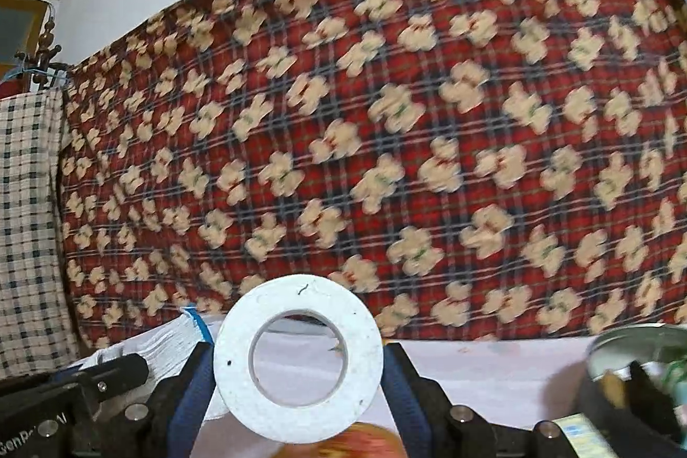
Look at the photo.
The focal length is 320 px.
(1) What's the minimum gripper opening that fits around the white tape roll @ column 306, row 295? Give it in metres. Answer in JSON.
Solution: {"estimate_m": 0.061}
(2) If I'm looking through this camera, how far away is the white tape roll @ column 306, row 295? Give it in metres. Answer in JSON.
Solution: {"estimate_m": 0.120}
